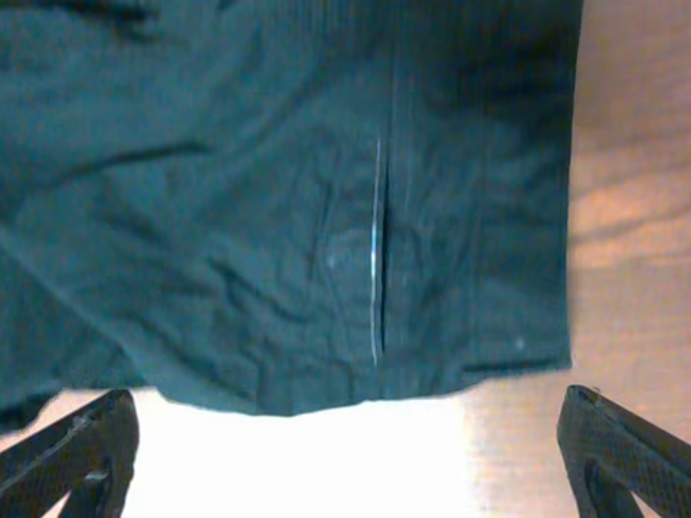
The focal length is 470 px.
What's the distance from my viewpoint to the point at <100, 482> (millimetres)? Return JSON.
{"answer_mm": 84}
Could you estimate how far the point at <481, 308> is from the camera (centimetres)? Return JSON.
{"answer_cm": 23.7}
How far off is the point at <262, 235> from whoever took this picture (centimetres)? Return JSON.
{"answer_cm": 25.8}
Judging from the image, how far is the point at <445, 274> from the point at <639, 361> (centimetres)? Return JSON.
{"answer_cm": 11.1}
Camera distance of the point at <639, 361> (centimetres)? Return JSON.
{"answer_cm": 24.4}
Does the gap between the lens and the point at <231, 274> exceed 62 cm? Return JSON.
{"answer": false}
